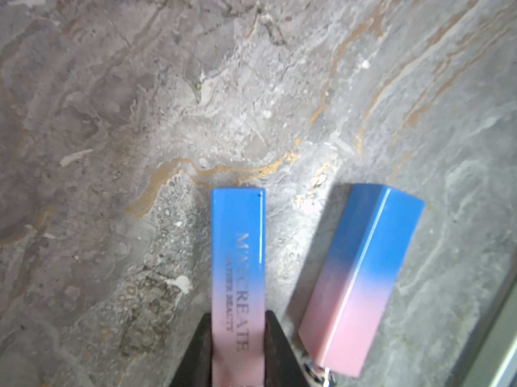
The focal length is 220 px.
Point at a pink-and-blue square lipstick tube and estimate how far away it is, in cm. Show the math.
Pixel: (234, 331)
Opposite edges: (212, 287), (264, 287)
Size in pixels = 264 - 212 = 52 px
Real size ≈ 1.9 cm
Distance = focal length · real size / size in pixels = 220 · 1.9 / 52 = 8.0 cm
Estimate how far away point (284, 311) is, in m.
0.098
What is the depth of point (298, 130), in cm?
9.2
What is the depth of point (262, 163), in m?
0.091
